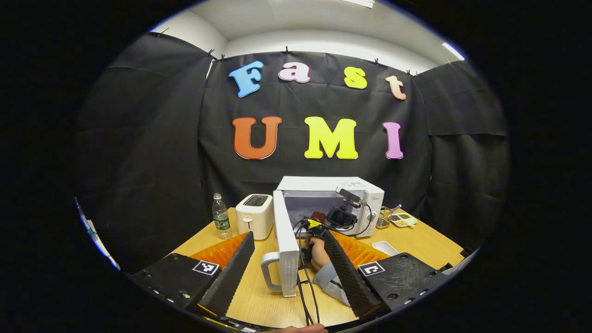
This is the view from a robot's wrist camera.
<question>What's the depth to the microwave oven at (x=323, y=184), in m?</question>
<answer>Approximately 0.580 m.</answer>
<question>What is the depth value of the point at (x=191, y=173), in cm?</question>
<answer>Close to 72.0 cm.</answer>
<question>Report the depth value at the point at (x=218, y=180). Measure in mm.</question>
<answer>842 mm, roughly.</answer>
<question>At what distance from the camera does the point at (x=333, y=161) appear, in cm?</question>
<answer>It's about 87.5 cm away.</answer>
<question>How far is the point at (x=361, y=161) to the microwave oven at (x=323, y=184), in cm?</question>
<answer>Straight line: 43.6 cm.</answer>
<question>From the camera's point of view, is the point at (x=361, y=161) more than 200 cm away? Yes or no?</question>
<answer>No.</answer>
